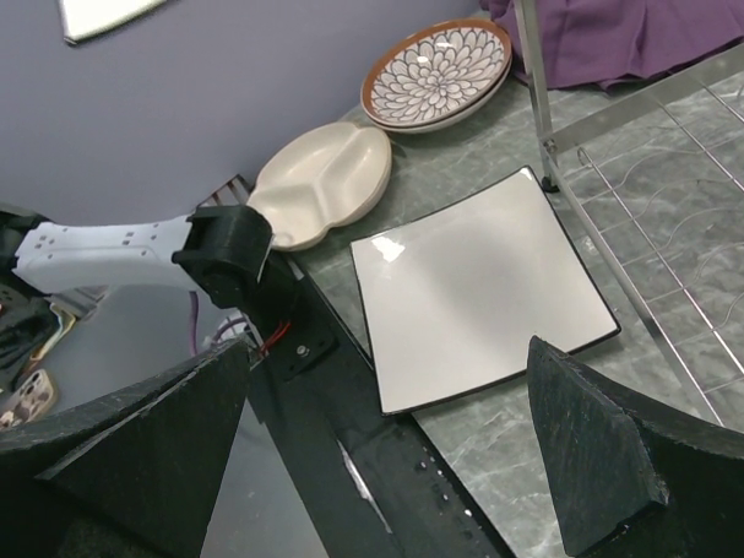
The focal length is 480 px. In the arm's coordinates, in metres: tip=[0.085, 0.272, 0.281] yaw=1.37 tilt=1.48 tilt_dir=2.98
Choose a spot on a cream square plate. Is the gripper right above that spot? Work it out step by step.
Cream square plate: pixel (485, 275)
Where the gripper would land: (540, 506)
Offset right in the picture ~ -0.020 m
Offset up in the picture ~ 0.208 m
Picture right, in the arm's axes = (cos(yaw), sin(yaw)) = (cos(1.37), sin(1.37)) = (0.199, 0.980)
Picture up, in the arm's axes = (-sin(yaw), cos(yaw)) = (-0.980, 0.199)
Move = offset right * picture right + offset up * picture up = -0.020 * (0.199, 0.980) + 0.208 * (-0.980, 0.199) = (-0.208, 0.022) m
Goal = tip + move = (0.085, 0.272) + (-0.208, 0.022) = (-0.123, 0.294) m
Length of the move = sqrt((-0.208)**2 + 0.022**2) = 0.209 m
Lined up (within 0.02 m)? 0.209 >= 0.02, so no
